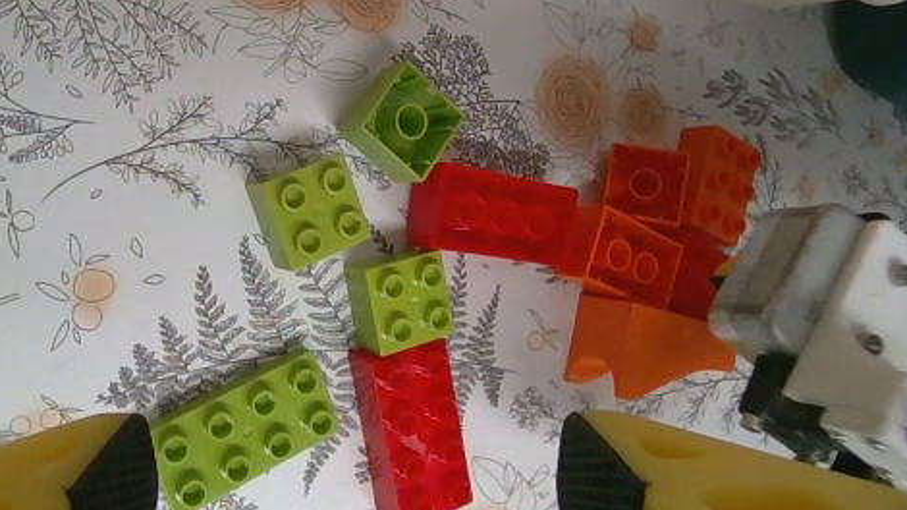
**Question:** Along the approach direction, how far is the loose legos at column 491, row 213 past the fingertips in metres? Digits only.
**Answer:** 0.178

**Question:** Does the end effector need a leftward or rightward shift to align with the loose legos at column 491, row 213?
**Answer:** right

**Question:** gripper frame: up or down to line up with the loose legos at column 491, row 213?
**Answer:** down

